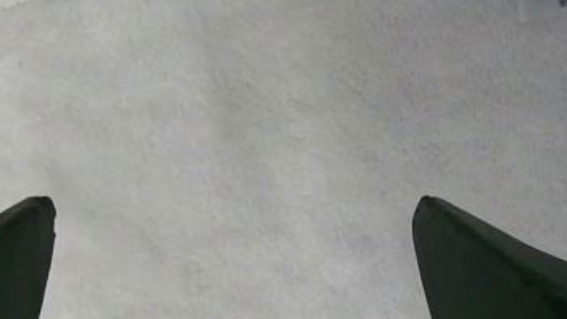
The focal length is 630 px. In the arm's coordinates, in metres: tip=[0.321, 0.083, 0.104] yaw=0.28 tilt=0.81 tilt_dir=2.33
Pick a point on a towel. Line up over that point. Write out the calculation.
Towel: pixel (235, 97)
Going straight down, the gripper lands at: (344, 143)
Error right in the image: about -0.044 m
Error up in the image: about 0.015 m
Image right, in the arm's axes = (cos(yaw), sin(yaw)) = (cos(0.28), sin(0.28)) = (0.961, 0.276)
Image up, in the arm's axes = (-sin(yaw), cos(yaw)) = (-0.276, 0.961)
Move = error right * image right + error up * image up = -0.044 * (0.961, 0.276) + 0.015 * (-0.276, 0.961) = (-0.046, 0.002) m
Goal = tip + move = (0.321, 0.083) + (-0.046, 0.002) = (0.275, 0.085) m
Length of the move = sqrt((-0.046)^2 + 0.002^2) = 0.046 m
Lined up before moving (within 0.02 m)? 0.046 >= 0.02, so no
